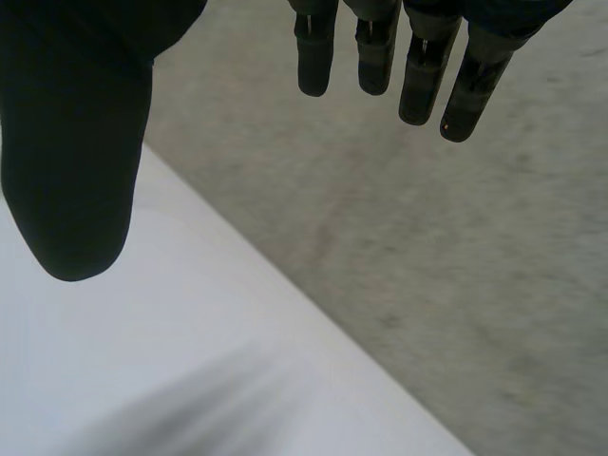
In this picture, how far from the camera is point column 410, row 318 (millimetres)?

Approximately 625 millimetres

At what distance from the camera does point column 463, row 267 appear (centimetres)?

Approximately 59.4 centimetres

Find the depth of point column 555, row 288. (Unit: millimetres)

Approximately 544 millimetres

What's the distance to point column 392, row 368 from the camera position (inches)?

Approximately 24.9 inches

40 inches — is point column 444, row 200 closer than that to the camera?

Yes

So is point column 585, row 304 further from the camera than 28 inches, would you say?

No

